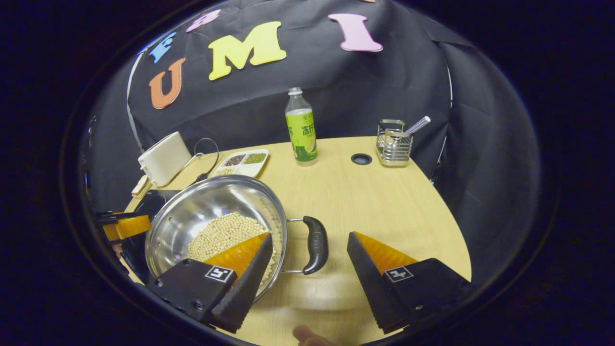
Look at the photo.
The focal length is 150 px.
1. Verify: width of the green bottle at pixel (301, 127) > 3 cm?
yep
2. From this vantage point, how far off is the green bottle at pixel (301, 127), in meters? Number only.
0.323
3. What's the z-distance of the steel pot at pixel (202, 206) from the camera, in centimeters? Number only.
25.8
